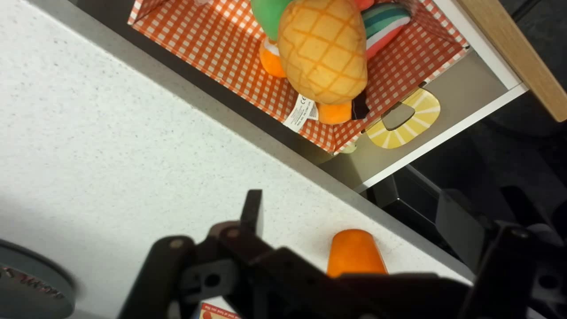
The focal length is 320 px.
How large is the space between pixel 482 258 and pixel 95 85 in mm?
285

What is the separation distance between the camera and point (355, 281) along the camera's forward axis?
9.4 centimetres

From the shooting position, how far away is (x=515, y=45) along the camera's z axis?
26.0 centimetres

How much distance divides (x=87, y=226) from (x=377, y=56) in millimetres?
410

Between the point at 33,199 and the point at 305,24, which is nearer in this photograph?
the point at 305,24

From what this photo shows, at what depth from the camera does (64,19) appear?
23.4cm

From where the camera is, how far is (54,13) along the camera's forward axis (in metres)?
0.23

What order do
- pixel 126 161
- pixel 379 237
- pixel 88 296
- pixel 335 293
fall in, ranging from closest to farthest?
pixel 335 293 → pixel 126 161 → pixel 379 237 → pixel 88 296

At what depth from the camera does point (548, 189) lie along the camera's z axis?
1.47m

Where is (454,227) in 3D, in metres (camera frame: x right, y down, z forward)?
(0.076, 0.030, 0.145)

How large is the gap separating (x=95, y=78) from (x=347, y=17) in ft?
0.68

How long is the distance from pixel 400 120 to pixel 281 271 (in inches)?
11.67

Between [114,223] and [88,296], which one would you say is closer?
[114,223]

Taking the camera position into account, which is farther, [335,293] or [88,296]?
[88,296]

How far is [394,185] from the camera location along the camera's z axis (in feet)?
1.44

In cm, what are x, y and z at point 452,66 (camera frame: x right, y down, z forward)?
(19.3, -10.8, 37.5)

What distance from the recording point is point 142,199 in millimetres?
364

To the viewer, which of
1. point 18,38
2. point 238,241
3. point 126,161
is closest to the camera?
point 238,241

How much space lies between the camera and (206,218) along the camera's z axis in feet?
1.26

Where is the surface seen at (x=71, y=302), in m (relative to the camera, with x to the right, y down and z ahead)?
(-0.329, 0.220, 0.504)

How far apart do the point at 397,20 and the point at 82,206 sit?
1.323 ft

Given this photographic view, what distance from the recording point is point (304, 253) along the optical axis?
428 mm

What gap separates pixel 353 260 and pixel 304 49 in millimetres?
226
